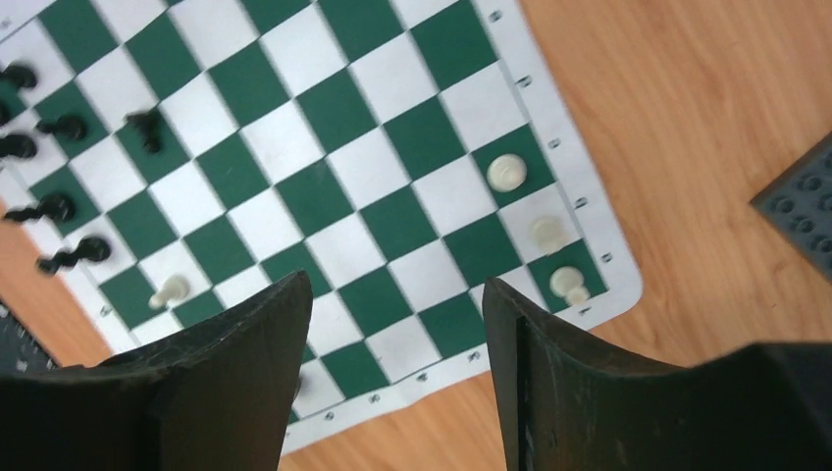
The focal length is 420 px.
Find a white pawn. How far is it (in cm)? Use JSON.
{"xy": [175, 289], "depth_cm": 27.4}
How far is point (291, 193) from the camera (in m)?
0.25
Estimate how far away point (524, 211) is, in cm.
24.4
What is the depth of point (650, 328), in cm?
25.6
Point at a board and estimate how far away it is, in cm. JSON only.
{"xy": [344, 107], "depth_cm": 23.8}
